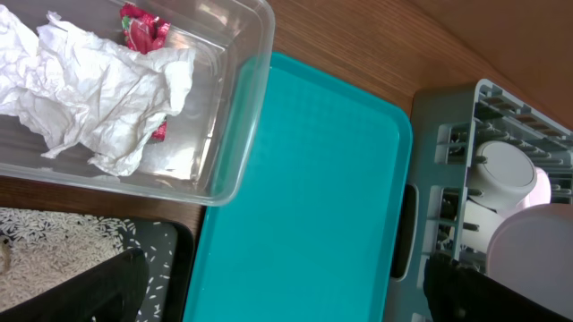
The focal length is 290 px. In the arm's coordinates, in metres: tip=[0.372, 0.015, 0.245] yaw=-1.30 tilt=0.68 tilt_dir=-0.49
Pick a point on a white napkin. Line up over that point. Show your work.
White napkin: pixel (98, 80)
Going straight down, the gripper lands at: (192, 206)
Gap right in the image ≈ -0.068 m
Gap up in the image ≈ 0.104 m
Image right, in the arm's axes = (cos(yaw), sin(yaw)) = (cos(-1.30), sin(-1.30)) = (0.267, -0.964)
Image up, in the arm's axes = (-sin(yaw), cos(yaw)) = (0.964, 0.267)
Move = gap right * image right + gap up * image up = -0.068 * (0.267, -0.964) + 0.104 * (0.964, 0.267) = (0.082, 0.093) m
Goal = tip + move = (0.372, 0.015) + (0.082, 0.093) = (0.454, 0.108) m
Distance to move = sqrt(0.082^2 + 0.093^2) = 0.124 m
Already lined up (within 0.02 m)? 0.124 >= 0.02, so no
